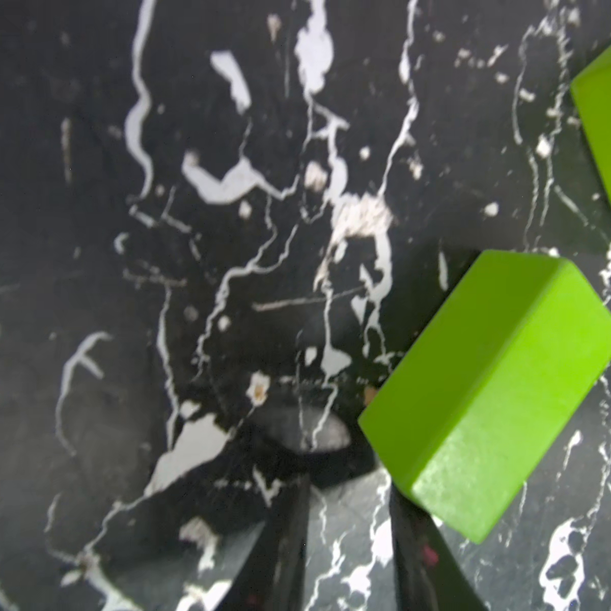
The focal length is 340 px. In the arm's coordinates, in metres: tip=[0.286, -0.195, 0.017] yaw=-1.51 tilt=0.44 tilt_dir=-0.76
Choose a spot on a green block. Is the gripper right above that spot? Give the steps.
Green block: at (435, 436)
Going straight down, the gripper lands at: (345, 480)
Error right in the picture ≈ 0.011 m
Error up in the picture ≈ 0.026 m
Picture right, in the arm's axes = (cos(yaw), sin(yaw)) = (cos(-1.51), sin(-1.51)) = (0.061, -0.998)
Picture up, in the arm's axes = (-sin(yaw), cos(yaw)) = (0.998, 0.061)
Move = error right × picture right + error up × picture up = 0.011 × (0.061, -0.998) + 0.026 × (0.998, 0.061) = (0.027, -0.009) m
Goal = tip + move = (0.286, -0.195) + (0.027, -0.009) = (0.313, -0.204) m
Distance to move = √(0.027² + (-0.009)²) = 0.028 m
Lined up (within 0.02 m)? 0.028 ≥ 0.02, so no
